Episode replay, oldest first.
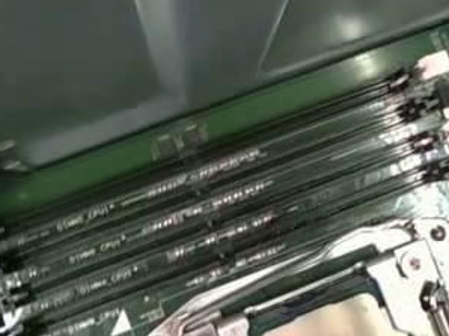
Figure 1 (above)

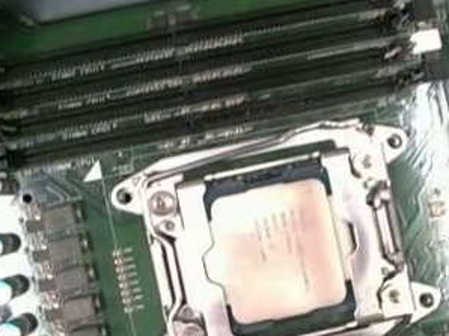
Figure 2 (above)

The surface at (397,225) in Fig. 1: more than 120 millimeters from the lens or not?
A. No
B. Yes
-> B. Yes
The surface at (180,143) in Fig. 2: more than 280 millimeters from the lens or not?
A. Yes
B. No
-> B. No
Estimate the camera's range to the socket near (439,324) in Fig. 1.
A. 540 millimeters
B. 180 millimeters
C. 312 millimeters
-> B. 180 millimeters
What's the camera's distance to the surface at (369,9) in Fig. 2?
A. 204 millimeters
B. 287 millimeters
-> A. 204 millimeters
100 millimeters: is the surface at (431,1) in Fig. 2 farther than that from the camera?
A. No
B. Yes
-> B. Yes
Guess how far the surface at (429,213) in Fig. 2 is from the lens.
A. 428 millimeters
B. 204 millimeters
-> B. 204 millimeters
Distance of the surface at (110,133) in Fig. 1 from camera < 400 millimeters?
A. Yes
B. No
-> A. Yes
